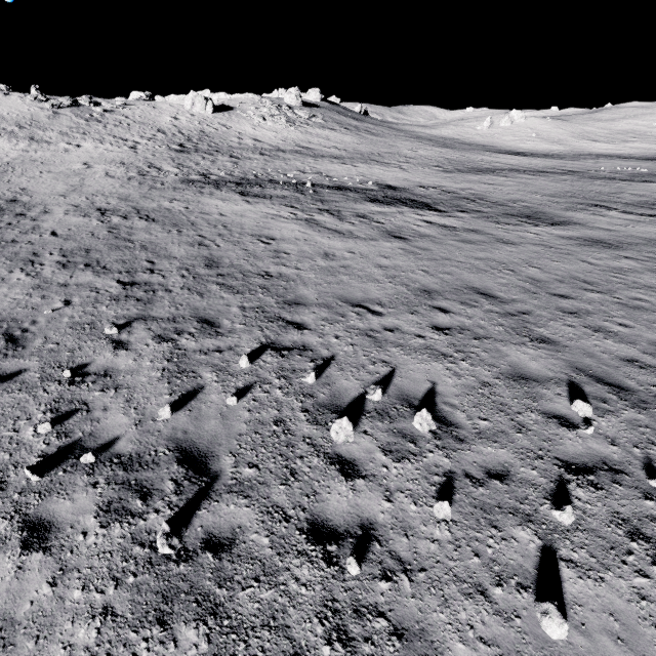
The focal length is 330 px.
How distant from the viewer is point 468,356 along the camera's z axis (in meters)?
7.53

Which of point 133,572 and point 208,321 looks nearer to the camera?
point 133,572

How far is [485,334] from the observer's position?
8297mm

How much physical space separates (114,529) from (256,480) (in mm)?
1844

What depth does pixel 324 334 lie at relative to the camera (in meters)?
8.09

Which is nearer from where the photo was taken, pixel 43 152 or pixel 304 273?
pixel 304 273

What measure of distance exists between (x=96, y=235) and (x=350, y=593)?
15206 millimetres

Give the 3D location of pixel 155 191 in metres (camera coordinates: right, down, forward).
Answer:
(-10.68, -8.46, 20.28)

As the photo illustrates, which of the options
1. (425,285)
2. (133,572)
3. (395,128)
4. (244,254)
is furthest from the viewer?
(395,128)

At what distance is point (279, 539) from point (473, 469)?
3.05 metres

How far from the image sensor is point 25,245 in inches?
477

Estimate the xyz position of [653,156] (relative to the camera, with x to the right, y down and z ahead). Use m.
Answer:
(51.47, -27.15, 51.88)

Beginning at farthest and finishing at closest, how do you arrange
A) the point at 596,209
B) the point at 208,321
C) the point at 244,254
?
the point at 596,209
the point at 244,254
the point at 208,321

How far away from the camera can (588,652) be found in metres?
3.38

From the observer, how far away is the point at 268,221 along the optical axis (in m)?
15.9

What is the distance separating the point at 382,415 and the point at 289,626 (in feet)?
10.7

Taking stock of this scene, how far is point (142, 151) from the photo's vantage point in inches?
1227

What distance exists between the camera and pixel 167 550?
401 centimetres

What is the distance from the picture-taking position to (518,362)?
24.3 ft

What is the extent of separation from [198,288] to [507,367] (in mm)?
8564

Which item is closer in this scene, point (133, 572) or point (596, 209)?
point (133, 572)

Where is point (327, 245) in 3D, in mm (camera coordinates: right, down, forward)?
(-21, -3380, 13438)

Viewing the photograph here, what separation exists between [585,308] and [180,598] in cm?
1157
